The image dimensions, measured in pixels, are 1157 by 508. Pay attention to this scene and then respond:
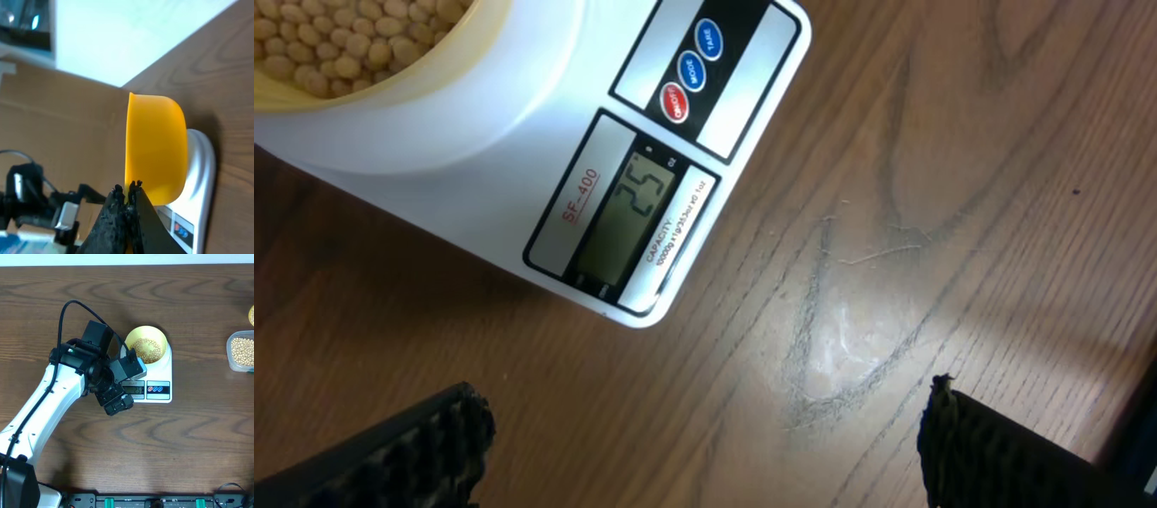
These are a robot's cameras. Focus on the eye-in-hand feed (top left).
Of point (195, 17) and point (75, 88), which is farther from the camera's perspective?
point (75, 88)

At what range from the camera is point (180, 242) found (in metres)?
0.408

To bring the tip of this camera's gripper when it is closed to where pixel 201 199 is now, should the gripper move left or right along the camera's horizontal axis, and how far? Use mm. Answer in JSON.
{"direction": "right", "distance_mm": 124}

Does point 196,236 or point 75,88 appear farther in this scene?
point 75,88

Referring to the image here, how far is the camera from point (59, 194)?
42.4 centimetres

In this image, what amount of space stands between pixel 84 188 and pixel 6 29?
89.3cm

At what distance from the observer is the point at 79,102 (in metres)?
1.181

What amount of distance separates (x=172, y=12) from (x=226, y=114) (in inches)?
11.19

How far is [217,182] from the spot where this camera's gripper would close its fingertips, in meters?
0.331

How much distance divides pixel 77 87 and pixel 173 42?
65.6cm

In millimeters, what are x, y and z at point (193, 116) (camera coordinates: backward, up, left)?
(-497, 22, -142)

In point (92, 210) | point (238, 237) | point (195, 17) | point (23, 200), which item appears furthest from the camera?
point (92, 210)

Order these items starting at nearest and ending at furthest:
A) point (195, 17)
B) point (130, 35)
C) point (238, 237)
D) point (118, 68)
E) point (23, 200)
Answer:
point (238, 237), point (23, 200), point (195, 17), point (130, 35), point (118, 68)

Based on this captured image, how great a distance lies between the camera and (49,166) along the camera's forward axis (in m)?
1.122

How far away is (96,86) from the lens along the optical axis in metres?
1.215

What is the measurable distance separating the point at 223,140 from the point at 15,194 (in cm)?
40.4

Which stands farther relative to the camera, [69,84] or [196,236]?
[69,84]

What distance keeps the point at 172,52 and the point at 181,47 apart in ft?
0.172

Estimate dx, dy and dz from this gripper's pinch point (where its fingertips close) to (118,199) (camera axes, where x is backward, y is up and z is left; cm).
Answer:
(1.1, 0.8, 0.0)

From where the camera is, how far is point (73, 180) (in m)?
1.156

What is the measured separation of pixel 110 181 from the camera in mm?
979

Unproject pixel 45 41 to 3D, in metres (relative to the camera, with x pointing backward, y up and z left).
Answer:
(-1.048, 0.396, 0.379)

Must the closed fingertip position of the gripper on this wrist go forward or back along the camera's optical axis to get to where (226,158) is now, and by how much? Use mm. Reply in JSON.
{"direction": "forward", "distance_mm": 281}

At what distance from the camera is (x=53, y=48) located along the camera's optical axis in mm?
909

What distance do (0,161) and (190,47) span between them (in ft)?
3.144

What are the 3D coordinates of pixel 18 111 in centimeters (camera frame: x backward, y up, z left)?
(-108.8, 7.7, 52.4)

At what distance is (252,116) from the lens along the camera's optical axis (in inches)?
13.62
